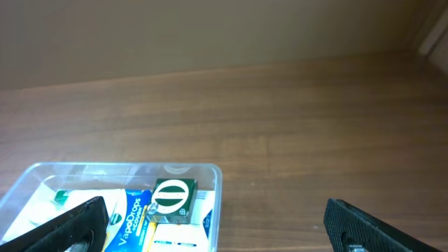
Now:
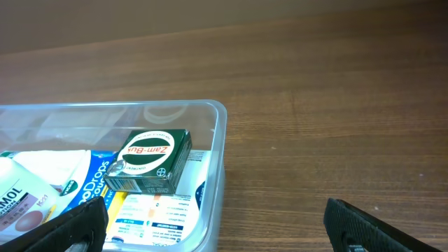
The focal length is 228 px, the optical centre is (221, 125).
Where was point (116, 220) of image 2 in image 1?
[154, 241]
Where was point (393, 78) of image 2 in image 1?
[339, 126]
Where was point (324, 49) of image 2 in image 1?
[293, 97]
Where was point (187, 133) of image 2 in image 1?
[195, 182]
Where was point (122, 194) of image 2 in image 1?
[154, 223]
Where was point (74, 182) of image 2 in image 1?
[119, 215]
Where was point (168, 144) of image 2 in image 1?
[184, 191]
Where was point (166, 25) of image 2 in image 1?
[166, 67]
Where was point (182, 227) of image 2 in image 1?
[196, 245]
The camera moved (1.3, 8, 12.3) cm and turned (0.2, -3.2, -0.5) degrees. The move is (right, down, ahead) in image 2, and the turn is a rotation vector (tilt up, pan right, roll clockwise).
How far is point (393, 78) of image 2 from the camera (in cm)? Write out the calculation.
Match in image 1: (339, 126)
Lens distortion: small
With the camera's turn undone = (339, 126) rotated by (-0.2, 3.2, 0.5) degrees = (356, 128)
Shift in y = 128 - 78 = 50 px
Pixels from centre = 128 - 125 = 3 px
Depth = (focal length * move down - pixels from centre * move ahead) / shift = (228 * 8 - 3 * 12.3) / 50 = (1824 - 36.9) / 50 = 1787.1 / 50 = 35.7 cm
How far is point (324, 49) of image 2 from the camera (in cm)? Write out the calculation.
Match in image 1: (293, 97)
Lens distortion: small
With the camera's turn undone = (293, 97) rotated by (-0.2, 3.2, 0.5) degrees = (307, 98)
Shift in y = 98 - 49 = 49 px
Pixels from centre = 98 - 125 = -27 px
Depth = (focal length * move down - pixels from centre * move ahead) / shift = (228 * 8 - (-27) * 12.3) / 49 = (1824 - (-332.1)) / 49 = 2156.1 / 49 = 44.0 cm
